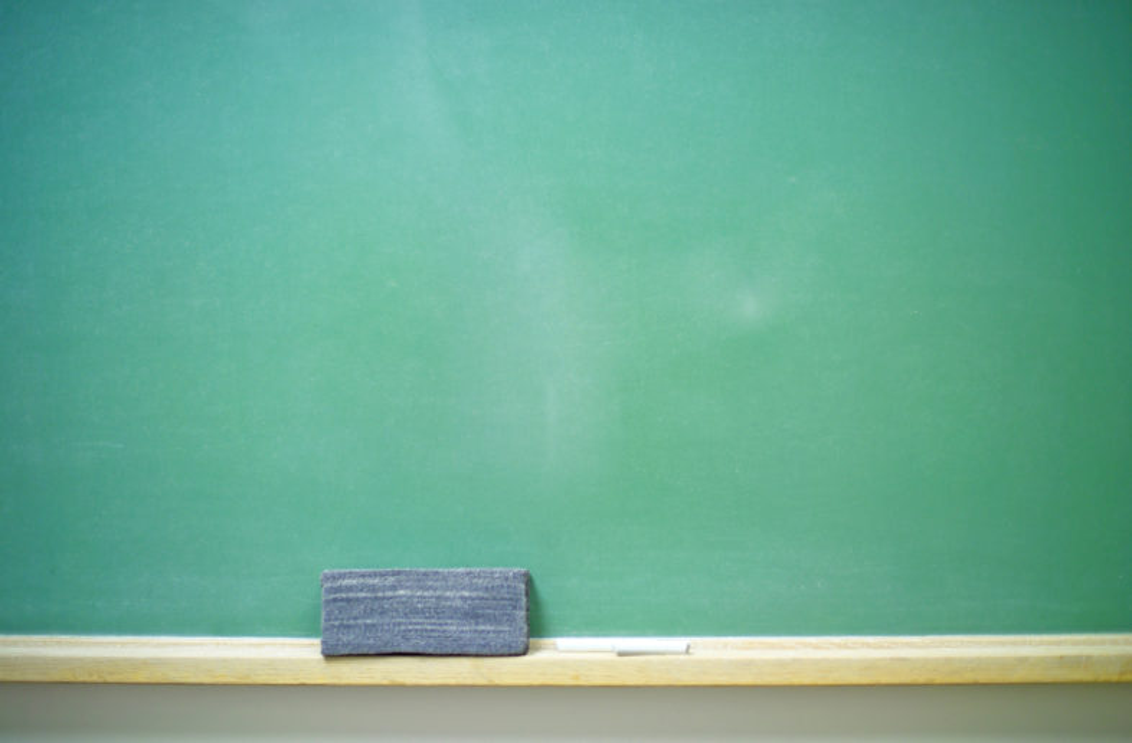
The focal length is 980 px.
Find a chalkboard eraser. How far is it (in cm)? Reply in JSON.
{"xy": [425, 612], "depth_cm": 60.9}
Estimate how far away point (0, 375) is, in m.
0.630
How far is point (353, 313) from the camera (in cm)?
62.6
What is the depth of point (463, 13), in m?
0.633
